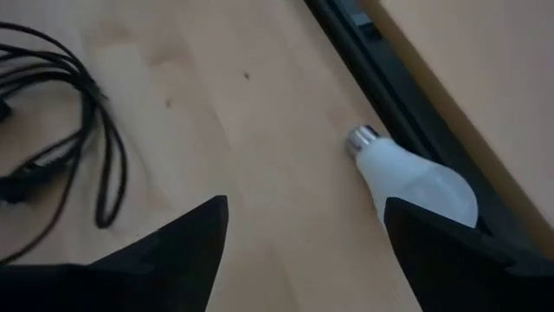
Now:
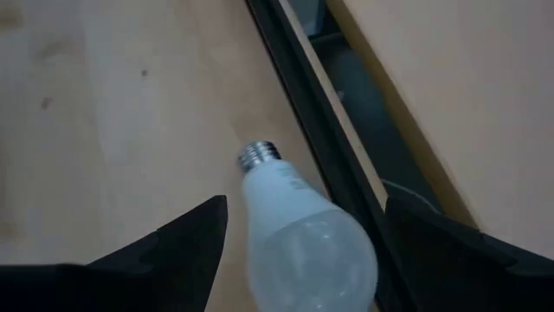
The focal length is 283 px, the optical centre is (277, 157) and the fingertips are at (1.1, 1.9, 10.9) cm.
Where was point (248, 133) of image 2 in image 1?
[340, 121]
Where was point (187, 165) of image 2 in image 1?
[300, 149]
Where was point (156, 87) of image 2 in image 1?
[257, 88]
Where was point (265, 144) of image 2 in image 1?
[366, 127]
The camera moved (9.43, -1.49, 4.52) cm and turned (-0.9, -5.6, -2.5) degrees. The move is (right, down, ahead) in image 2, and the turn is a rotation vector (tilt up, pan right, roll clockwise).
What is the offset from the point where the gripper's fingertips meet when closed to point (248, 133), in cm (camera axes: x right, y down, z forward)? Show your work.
Same point in image 1: (340, 121)
Lens distortion: small
Corrected for the turn = (340, 121) rotated by (0.9, 5.6, 2.5) degrees = (372, 119)
Disparity in x = 372 - 248 = 124 px
Pixels from centre = 372 - 277 = 95 px
Depth = (focal length * move right - pixels from centre * move ahead) / disparity = (283 * 9.43 - 95 * 4.52) / 124 = (2668.69 - 429.4) / 124 = 2239.29 / 124 = 18.1 cm
Right of the camera = (x - centre x) * depth / focal length = (248 - 277) * 18.1 / 283 = -1.9 cm
Down from the camera = (y - centre y) * depth / focal length = (133 - 157) * 18.1 / 283 = -1.5 cm
From the fingertips = (right, down, depth) - fingertips = (-1.9, -1.5, 18.1) - (1.1, 1.9, 10.9) = (-3.0, -3.4, 7.2) cm
Between the fingers? no
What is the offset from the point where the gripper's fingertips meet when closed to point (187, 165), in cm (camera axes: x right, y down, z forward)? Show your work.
Same point in image 1: (300, 149)
Lens distortion: small
Corrected for the turn = (300, 149) rotated by (0.9, 5.6, 2.5) degrees = (329, 146)
Disparity in x = 329 - 187 = 142 px
Pixels from centre = 329 - 277 = 52 px
Depth = (focal length * move right - pixels from centre * move ahead) / disparity = (283 * 9.43 - 52 * 4.52) / 142 = (2668.69 - 235.04) / 142 = 2433.65 / 142 = 17.1 cm
Right of the camera = (x - centre x) * depth / focal length = (187 - 277) * 17.1 / 283 = -5.4 cm
Down from the camera = (y - centre y) * depth / focal length = (165 - 157) * 17.1 / 283 = 0.5 cm
From the fingertips = (right, down, depth) - fingertips = (-5.4, 0.5, 17.1) - (1.1, 1.9, 10.9) = (-6.5, -1.4, 6.2) cm
Between the fingers? no
